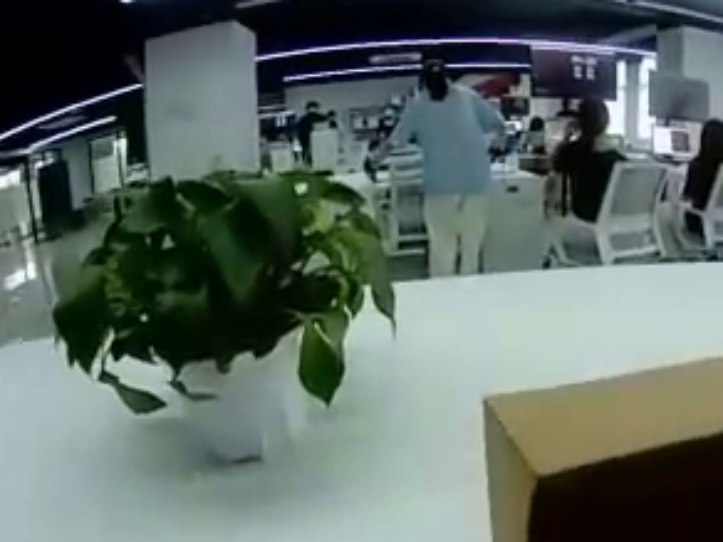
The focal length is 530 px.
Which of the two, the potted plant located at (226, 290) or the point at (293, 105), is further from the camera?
The point at (293, 105)
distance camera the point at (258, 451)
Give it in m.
0.53 m
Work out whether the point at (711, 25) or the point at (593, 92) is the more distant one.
The point at (711, 25)
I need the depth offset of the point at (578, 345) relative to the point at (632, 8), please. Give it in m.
-3.96 m
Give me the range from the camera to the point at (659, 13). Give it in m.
4.60 m
